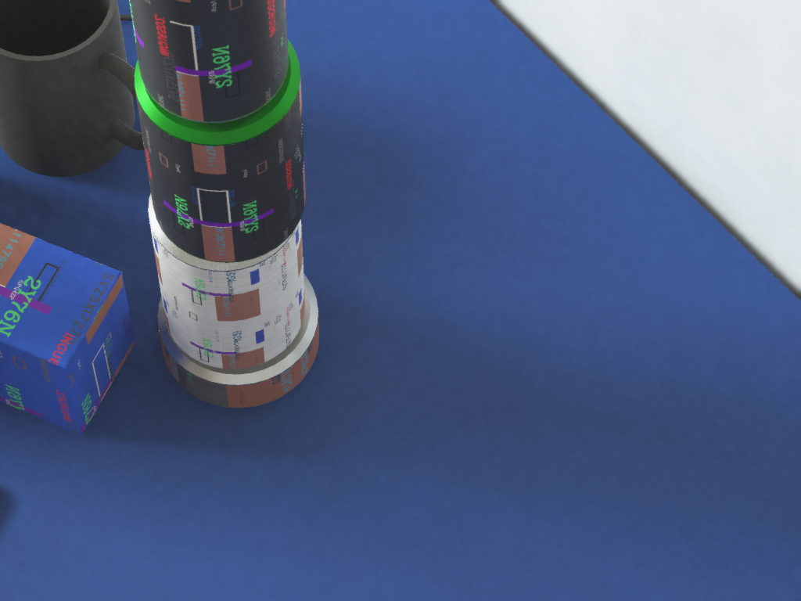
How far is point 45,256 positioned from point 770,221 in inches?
15.44

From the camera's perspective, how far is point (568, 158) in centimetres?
129.8

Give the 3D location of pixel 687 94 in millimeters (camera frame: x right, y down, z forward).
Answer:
(156, -112, 1241)

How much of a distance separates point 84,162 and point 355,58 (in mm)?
171

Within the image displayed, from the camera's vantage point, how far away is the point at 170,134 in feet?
3.29

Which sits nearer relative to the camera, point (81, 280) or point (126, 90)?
point (81, 280)

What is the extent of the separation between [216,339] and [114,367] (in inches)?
3.37

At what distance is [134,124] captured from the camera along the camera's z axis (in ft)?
4.28

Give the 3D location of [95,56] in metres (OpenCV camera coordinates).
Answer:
(-0.162, -0.129, 1.208)

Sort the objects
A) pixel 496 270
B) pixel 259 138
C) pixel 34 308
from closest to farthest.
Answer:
pixel 259 138
pixel 34 308
pixel 496 270

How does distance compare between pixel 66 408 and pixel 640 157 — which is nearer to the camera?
pixel 66 408

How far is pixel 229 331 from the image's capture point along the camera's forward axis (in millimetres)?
1149

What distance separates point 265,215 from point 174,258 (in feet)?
0.21

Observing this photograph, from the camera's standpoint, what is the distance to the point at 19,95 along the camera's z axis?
122.2 cm

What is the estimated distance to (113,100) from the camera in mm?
1255

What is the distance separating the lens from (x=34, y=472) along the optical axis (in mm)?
1197

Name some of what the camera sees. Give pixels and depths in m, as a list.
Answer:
- mug (66, 89): 1.217 m

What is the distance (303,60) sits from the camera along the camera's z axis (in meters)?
1.33
